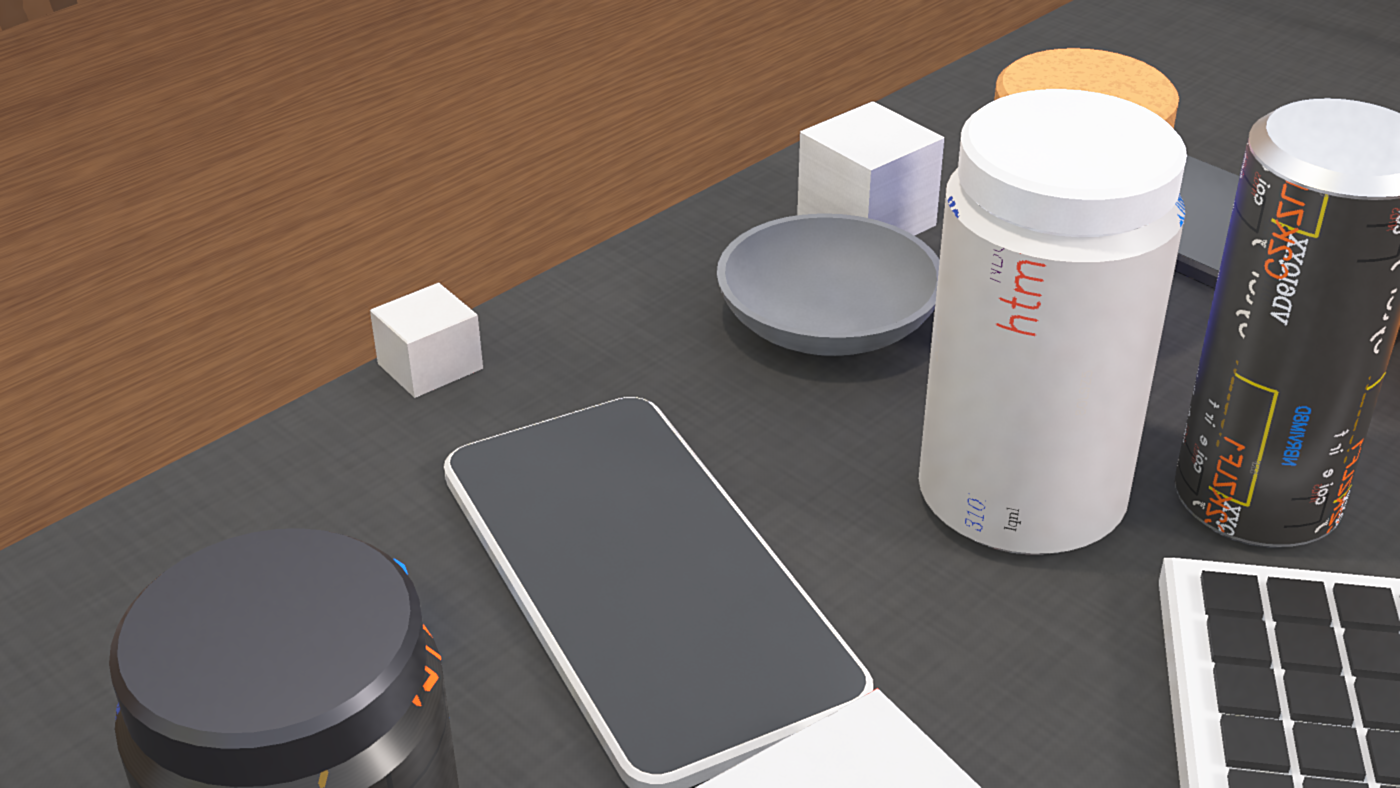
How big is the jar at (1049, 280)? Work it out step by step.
Real size ≈ 14.1 cm
Edges: (997, 549), (1087, 92)
Size in the image = √((1087 − 997)² + (549 − 92)²) = 466 px
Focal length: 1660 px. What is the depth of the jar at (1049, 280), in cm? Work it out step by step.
Depth = focal length × real size / size in the image = 1660 × 14.1 / 466 = 50.2 cm
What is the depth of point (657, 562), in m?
0.51
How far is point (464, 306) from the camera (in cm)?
59.4
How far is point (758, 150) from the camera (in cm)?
243.6
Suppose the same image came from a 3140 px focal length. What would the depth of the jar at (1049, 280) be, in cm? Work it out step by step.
Depth = focal length × real size / size in the image = 3140 × 14.1 / 466 = 95.0 cm
